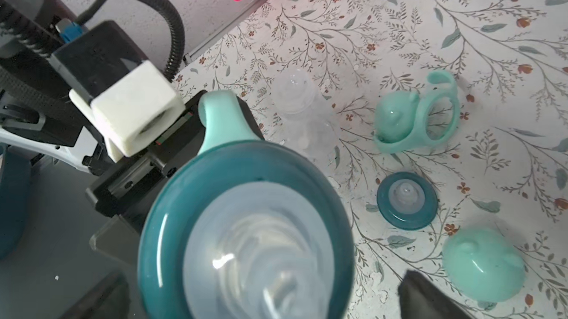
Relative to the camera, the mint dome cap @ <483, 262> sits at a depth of 27.3 centimetres.
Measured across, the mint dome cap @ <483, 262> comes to 6.7 centimetres.
